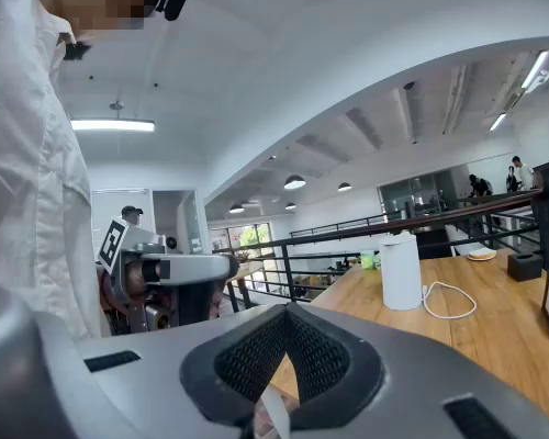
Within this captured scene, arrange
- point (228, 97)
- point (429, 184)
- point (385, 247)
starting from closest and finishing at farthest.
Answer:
1. point (385, 247)
2. point (228, 97)
3. point (429, 184)

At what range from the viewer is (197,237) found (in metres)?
3.48

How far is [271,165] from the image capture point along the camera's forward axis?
5464 millimetres

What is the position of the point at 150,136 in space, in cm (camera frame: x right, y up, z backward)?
(-264.2, 176.0, -291.2)

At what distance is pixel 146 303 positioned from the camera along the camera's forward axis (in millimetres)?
177

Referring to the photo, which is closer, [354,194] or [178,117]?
[178,117]

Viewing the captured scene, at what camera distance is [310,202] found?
7.12m

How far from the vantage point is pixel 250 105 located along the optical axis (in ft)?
7.52

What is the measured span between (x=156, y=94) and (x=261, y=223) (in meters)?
5.19

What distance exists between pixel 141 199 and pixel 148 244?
348.1 centimetres

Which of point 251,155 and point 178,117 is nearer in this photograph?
point 251,155

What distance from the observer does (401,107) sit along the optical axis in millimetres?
3047

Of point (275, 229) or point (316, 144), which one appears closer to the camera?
point (316, 144)

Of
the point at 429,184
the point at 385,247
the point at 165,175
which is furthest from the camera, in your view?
the point at 429,184

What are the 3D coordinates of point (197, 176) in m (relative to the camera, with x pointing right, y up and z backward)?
(-1.710, 0.955, -3.460)

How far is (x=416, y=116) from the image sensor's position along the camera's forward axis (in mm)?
3420

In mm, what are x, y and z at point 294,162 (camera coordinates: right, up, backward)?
(702, 1998, -5662)

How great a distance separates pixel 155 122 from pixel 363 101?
3587mm

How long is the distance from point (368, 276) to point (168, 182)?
365.6 cm

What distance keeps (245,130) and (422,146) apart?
5.99 m

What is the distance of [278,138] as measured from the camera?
1.89m

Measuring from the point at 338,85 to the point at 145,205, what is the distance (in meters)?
3.54

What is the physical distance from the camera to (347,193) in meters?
6.07
